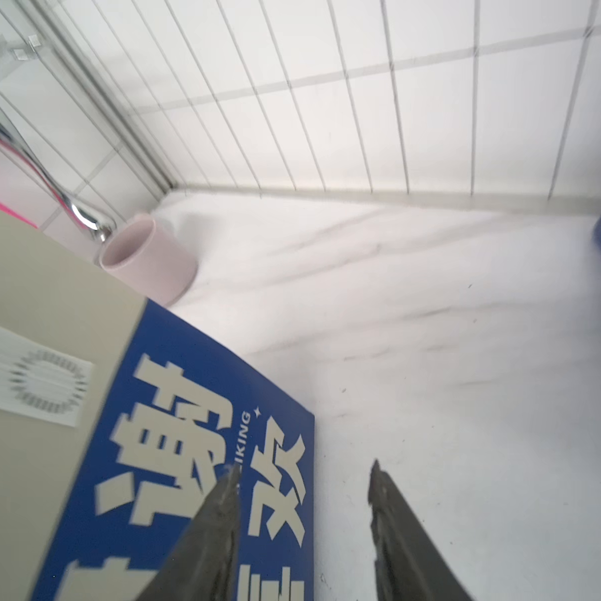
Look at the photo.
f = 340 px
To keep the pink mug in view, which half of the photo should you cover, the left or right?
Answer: right
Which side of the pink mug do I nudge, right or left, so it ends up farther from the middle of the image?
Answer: right
